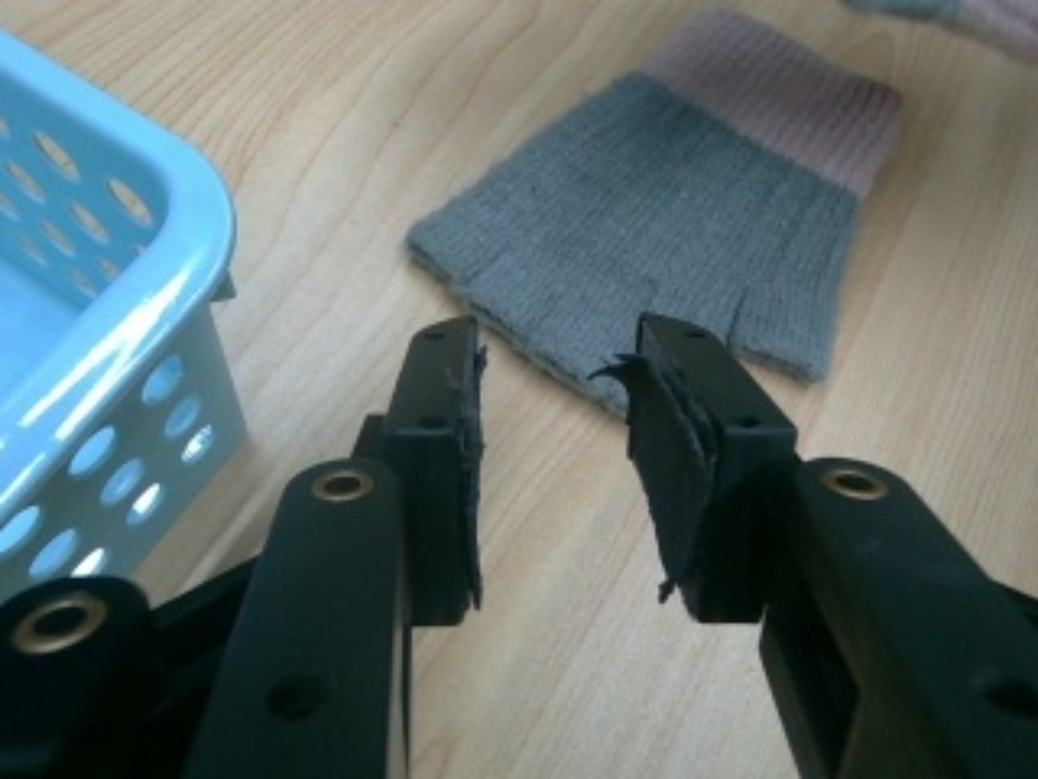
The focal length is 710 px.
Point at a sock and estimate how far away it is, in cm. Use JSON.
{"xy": [669, 206], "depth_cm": 20.8}
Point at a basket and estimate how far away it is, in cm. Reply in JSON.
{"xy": [34, 413], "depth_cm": 7.9}
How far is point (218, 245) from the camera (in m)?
0.092
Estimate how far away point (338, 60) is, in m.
0.226
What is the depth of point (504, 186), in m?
0.207
